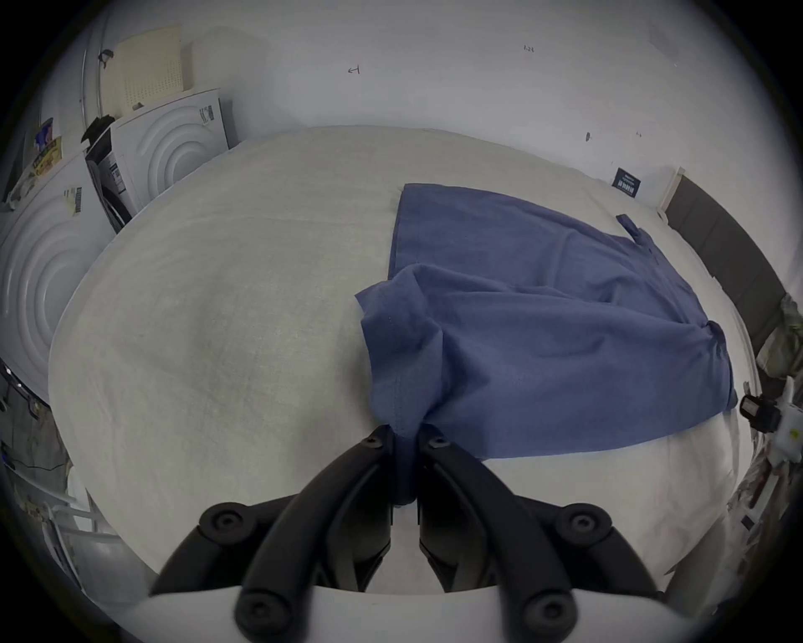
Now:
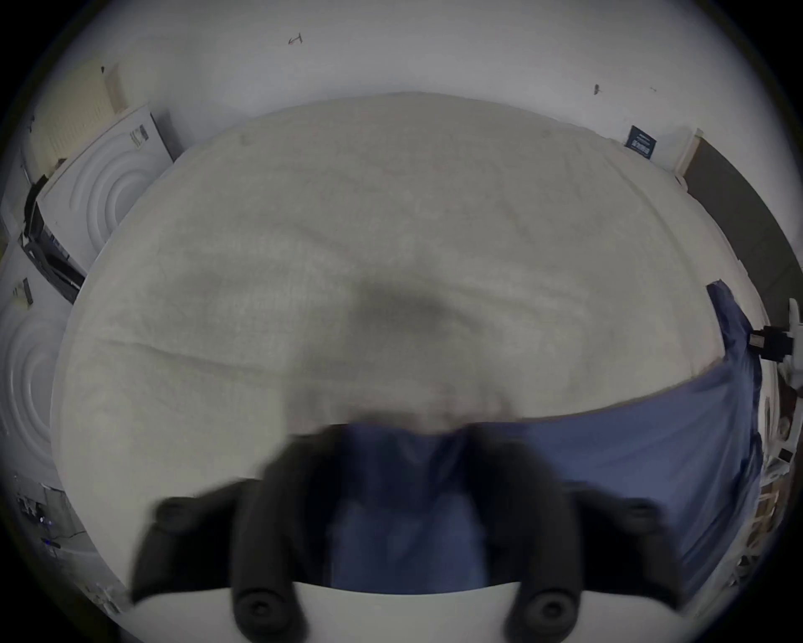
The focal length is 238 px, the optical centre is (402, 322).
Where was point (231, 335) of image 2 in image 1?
[344, 212]
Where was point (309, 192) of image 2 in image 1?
[385, 170]
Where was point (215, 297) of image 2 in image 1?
[329, 199]
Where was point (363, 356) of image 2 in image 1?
[425, 223]
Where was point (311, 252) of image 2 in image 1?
[393, 190]
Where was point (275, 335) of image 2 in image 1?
[376, 213]
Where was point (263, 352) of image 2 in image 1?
[368, 217]
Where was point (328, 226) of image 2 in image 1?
[401, 183]
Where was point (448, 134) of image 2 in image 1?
[467, 158]
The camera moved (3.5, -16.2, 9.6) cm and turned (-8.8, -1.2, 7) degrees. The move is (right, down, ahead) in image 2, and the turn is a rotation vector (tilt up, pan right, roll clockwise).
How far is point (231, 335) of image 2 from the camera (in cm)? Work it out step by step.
Same point in image 1: (344, 212)
Lens distortion: too large to triangulate
Estimated depth ≈ 13.1 cm
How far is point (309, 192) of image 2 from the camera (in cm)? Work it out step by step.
Same point in image 1: (385, 170)
Lens distortion: too large to triangulate
Estimated depth ≈ 19.2 cm
